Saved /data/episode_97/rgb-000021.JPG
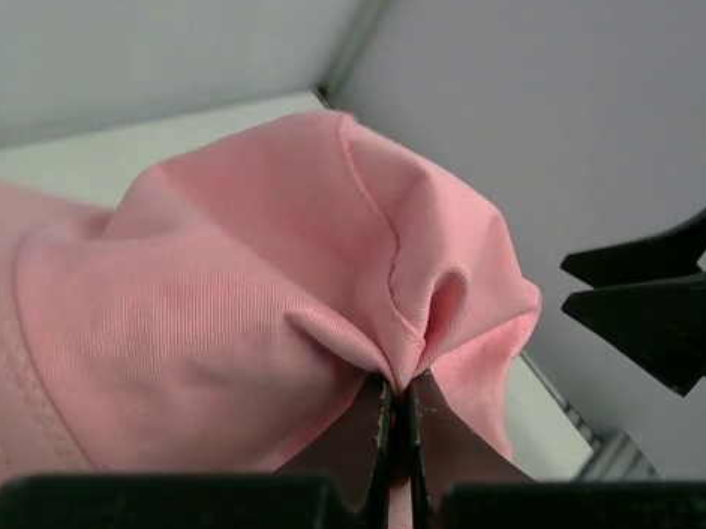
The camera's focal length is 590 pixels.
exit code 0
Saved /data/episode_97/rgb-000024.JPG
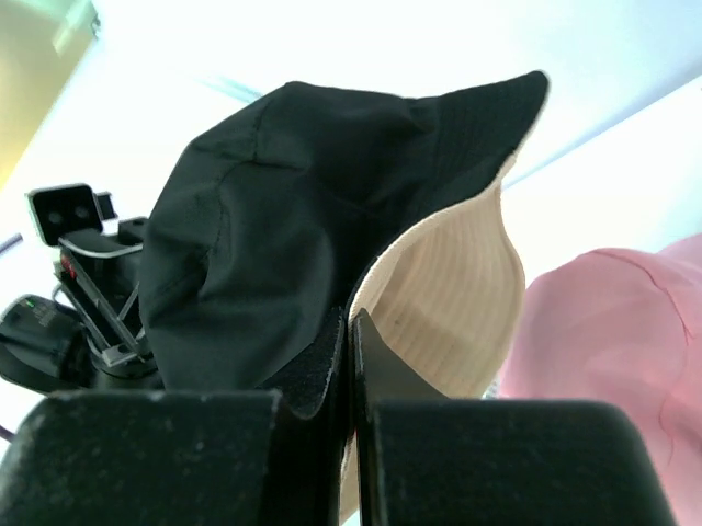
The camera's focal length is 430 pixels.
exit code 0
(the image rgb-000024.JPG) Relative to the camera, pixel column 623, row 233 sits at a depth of 56.4 centimetres.
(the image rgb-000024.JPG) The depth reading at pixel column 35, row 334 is 30.7 centimetres.
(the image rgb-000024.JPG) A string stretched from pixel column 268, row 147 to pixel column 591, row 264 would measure 20.5 centimetres.
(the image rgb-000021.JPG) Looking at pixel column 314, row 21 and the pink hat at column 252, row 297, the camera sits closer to the pink hat at column 252, row 297.
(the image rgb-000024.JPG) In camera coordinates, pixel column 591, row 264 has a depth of 25.9 centimetres.
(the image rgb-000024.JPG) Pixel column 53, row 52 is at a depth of 81.5 centimetres.
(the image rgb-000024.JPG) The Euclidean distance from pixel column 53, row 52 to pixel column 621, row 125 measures 101.7 centimetres.
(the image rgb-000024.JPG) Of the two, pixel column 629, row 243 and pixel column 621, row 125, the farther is pixel column 621, row 125.
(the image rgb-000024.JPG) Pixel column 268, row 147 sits 18.7 centimetres from the camera.
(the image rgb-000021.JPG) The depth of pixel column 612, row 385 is 86.2 centimetres.
